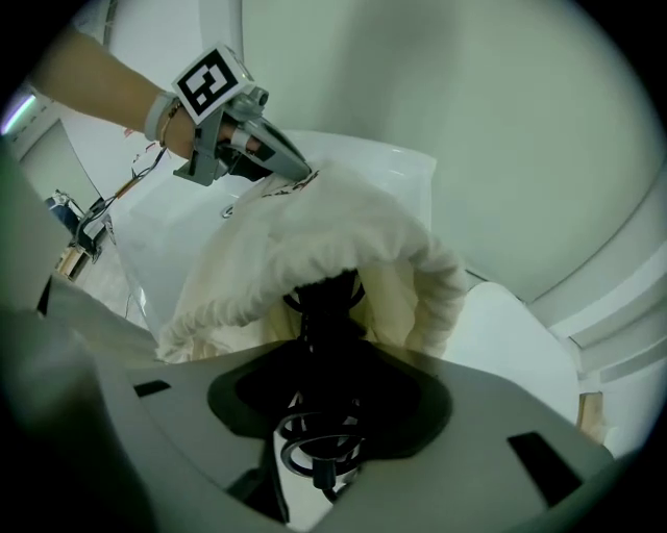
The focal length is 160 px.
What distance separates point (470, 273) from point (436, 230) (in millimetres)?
278

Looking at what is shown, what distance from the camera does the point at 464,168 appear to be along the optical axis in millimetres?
333

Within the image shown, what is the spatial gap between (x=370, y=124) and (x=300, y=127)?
0.26 m

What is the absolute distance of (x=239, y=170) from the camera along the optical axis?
0.596 feet

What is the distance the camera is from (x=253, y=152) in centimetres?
14.4

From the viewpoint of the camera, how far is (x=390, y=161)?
0.32 m

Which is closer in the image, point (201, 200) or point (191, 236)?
point (191, 236)

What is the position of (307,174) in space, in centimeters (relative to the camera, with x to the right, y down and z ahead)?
(-3.1, -11.6, 18.8)

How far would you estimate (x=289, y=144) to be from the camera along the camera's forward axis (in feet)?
0.64

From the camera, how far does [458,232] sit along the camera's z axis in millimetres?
484

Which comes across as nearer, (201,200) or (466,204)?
(466,204)

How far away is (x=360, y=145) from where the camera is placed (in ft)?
1.09

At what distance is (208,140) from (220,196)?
1.635 feet

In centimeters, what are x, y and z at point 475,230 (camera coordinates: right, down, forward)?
(50.9, -11.7, 43.9)

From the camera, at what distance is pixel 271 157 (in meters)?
0.15

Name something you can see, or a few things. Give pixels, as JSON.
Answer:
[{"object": "bag", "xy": [344, 224]}, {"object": "black hair dryer", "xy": [324, 312]}]

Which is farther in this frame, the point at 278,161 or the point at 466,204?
the point at 466,204

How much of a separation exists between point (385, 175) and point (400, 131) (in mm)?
189
